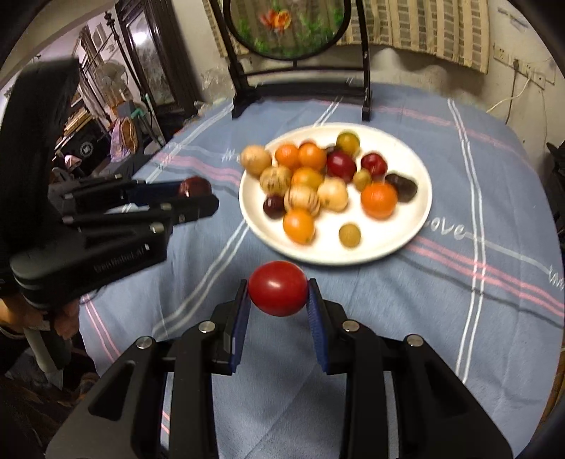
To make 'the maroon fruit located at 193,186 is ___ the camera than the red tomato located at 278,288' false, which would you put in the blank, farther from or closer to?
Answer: closer to
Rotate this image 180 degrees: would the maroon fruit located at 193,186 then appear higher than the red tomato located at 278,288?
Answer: no
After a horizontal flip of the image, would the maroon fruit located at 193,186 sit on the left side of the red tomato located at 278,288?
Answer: no
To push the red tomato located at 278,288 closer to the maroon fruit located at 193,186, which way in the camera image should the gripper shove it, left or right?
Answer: left
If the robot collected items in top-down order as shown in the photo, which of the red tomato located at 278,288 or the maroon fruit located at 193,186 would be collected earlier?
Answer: the maroon fruit
